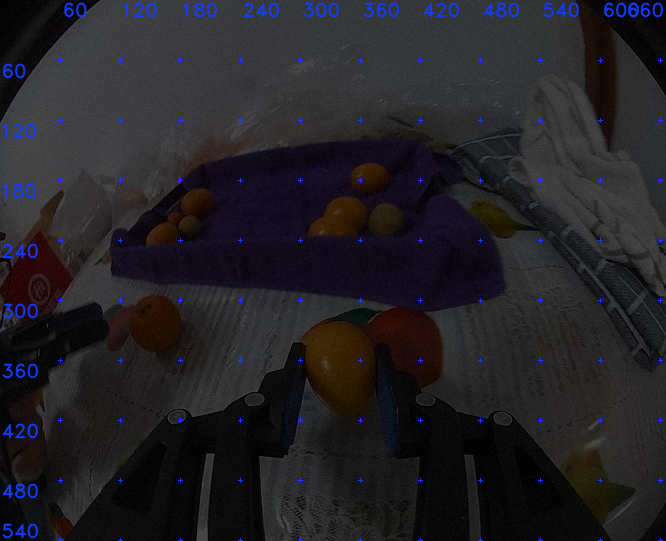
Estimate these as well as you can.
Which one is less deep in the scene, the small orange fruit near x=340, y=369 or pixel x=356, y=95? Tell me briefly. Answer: The small orange fruit near x=340, y=369 is closest.
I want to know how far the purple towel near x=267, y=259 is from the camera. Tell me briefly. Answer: Its depth is about 6.6 inches.
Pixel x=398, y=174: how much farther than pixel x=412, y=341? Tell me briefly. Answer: 5.1 inches.
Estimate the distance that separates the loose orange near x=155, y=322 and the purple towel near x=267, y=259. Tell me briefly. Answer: The distance is about 3.5 inches.
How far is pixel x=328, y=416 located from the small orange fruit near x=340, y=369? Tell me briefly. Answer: Straight line: 1.6 inches.
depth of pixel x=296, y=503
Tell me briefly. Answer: About 3.2 inches.
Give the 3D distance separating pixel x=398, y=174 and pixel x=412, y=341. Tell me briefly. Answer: The distance is about 7.7 inches.
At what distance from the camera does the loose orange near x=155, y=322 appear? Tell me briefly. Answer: It's 5.5 inches away.
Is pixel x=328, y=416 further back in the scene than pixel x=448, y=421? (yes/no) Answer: Yes
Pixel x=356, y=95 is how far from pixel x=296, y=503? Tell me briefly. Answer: It's about 16.5 inches.
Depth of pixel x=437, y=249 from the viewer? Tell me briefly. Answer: Its depth is about 5.4 inches.
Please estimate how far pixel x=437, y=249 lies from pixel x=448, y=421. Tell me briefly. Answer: Approximately 3.9 inches.
